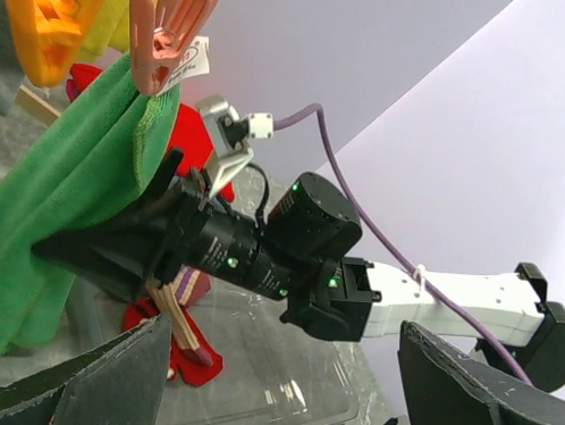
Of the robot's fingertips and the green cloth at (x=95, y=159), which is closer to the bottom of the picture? the robot's fingertips
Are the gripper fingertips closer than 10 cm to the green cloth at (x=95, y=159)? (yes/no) no
